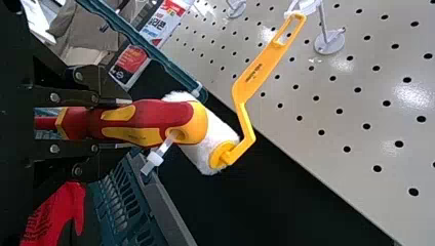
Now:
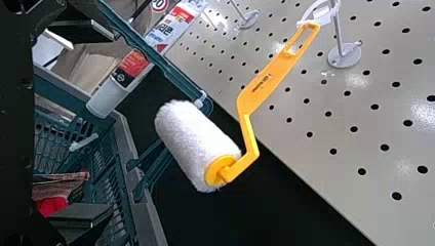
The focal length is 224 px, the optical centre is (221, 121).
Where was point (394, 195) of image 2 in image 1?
[375, 168]
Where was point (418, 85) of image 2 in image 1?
[395, 68]
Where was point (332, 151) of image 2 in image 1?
[321, 132]
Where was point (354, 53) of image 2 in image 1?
[338, 40]
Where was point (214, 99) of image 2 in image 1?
[208, 89]
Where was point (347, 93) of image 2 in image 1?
[332, 78]
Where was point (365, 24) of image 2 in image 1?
[348, 11]
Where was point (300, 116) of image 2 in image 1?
[290, 101]
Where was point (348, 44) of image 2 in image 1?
[332, 32]
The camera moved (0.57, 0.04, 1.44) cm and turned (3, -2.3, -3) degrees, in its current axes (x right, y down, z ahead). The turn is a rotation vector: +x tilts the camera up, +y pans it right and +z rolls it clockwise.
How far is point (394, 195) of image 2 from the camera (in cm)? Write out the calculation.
In image 1: (375, 168)
Lens distortion: small
Without the rotation = (375, 168) rotated by (-3, 2.3, 3) degrees = (388, 191)
Disparity in x = 388 - 394 = -6 px, too small to triangulate
Depth ≈ 18.0 cm
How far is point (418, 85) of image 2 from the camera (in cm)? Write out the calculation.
In image 1: (395, 68)
Lens distortion: small
Without the rotation = (395, 68) rotated by (-3, 2.3, 3) degrees = (410, 88)
Disparity in x = 410 - 418 = -8 px, too small to triangulate
Depth ≈ 20.2 cm
